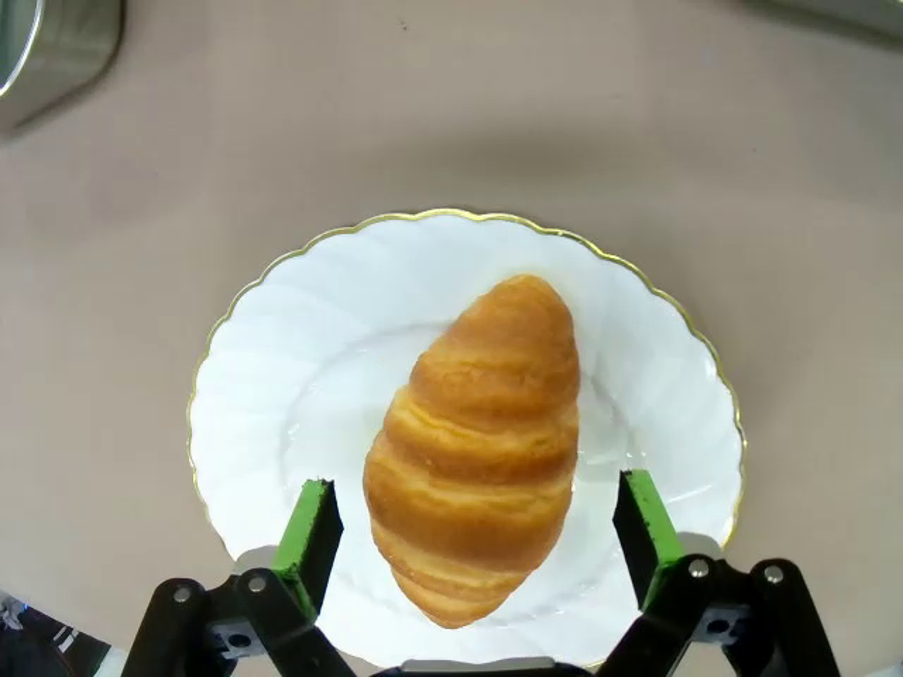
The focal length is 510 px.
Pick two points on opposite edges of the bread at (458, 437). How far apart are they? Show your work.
Physical size ≈ 6.2 cm
Edges: (390, 406), (571, 489)
Size in the image = √((571 - 390)² + (489 - 406)²) = 199 px
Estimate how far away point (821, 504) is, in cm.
17.7
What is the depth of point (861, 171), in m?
0.133
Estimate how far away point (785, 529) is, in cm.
18.4
